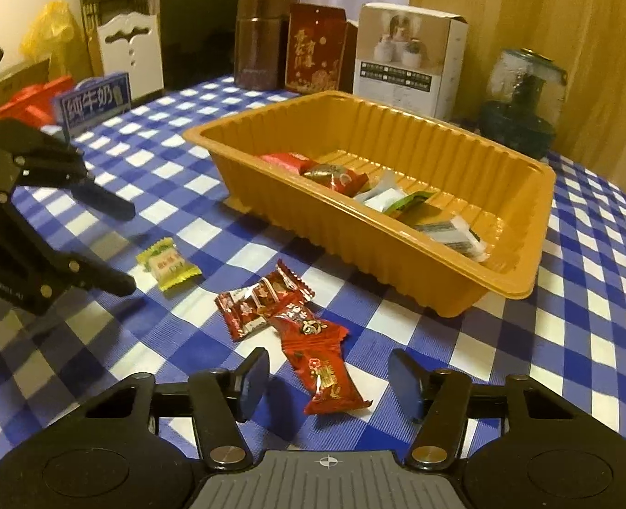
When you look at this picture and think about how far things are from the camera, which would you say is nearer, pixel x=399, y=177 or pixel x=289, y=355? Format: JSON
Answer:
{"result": "pixel x=289, y=355"}
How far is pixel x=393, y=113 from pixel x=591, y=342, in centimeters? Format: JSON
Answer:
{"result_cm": 29.1}
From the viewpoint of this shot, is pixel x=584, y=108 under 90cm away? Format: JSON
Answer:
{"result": true}
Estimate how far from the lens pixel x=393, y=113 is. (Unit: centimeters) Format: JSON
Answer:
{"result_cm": 34.0}
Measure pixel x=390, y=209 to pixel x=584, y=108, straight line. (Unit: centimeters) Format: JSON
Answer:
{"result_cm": 47.9}
